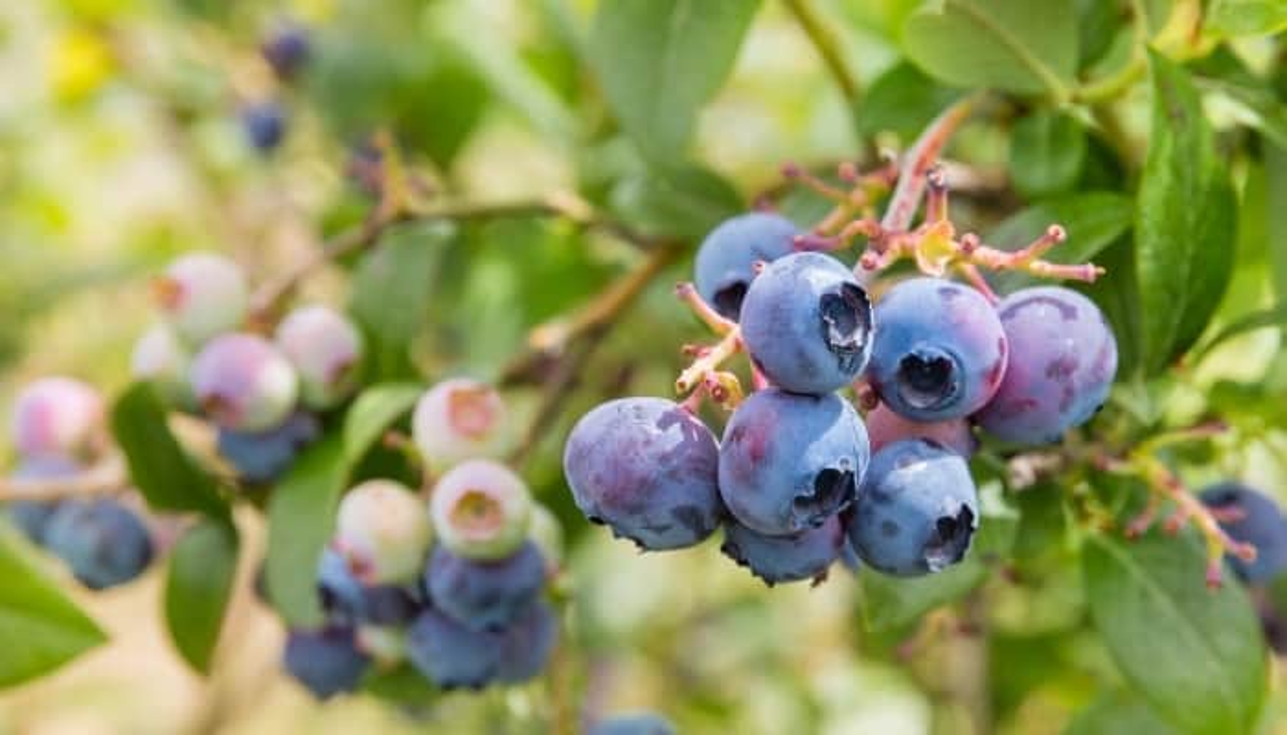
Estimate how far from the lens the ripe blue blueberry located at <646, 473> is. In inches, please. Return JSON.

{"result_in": 8.2}

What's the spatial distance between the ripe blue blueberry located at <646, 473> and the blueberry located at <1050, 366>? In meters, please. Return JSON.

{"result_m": 0.042}

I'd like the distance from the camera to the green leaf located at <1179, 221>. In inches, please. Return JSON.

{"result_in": 9.9}

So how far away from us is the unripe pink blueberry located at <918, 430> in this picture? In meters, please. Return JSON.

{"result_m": 0.219}

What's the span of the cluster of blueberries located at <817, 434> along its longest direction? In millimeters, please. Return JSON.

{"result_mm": 53}

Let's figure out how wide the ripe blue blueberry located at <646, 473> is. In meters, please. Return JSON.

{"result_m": 0.016}

